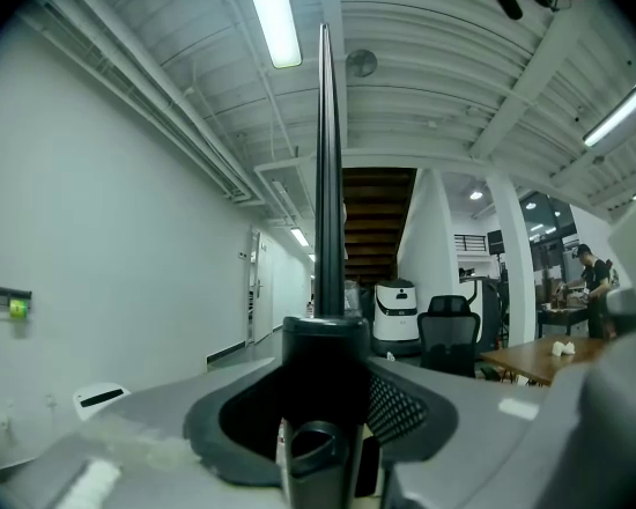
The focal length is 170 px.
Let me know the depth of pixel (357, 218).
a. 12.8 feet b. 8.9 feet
b.

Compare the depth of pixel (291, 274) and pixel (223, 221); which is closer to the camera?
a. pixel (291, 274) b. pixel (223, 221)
b.

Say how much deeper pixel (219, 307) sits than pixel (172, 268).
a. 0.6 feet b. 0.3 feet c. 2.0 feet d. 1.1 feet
c.

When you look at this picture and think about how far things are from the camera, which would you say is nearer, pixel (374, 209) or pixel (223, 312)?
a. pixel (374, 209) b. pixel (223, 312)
b.

